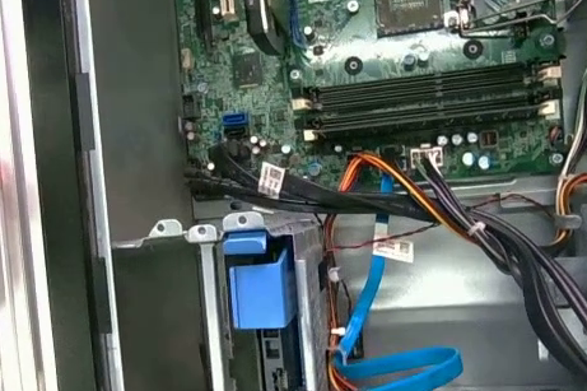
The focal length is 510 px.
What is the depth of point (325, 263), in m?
0.278
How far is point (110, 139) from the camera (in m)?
0.248
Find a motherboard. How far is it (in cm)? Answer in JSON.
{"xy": [397, 33], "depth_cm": 32.6}
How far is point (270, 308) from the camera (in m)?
0.206
